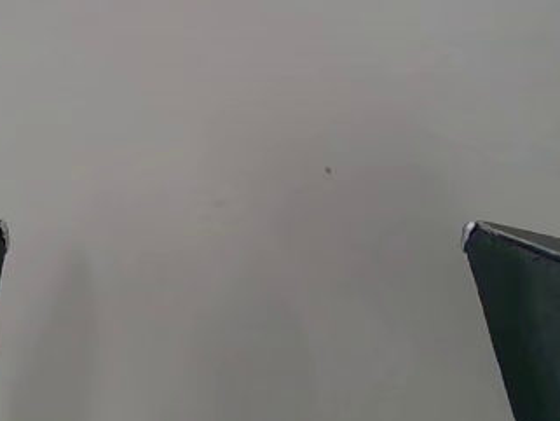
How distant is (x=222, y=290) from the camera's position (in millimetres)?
134

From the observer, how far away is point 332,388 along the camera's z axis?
0.12m

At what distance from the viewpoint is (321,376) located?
0.12 m

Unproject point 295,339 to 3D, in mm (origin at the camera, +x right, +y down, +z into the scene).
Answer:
(3, 24, 128)

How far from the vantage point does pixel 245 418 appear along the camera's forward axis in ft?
0.41

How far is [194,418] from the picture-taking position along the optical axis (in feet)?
0.41

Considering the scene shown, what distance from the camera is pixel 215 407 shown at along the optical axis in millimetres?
126

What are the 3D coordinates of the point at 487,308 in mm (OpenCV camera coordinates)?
(29, 14, 101)

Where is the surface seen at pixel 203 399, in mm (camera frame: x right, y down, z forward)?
(-14, 35, 127)

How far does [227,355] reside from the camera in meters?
0.13

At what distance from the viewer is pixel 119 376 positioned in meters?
0.13

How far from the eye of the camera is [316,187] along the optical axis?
0.14 metres
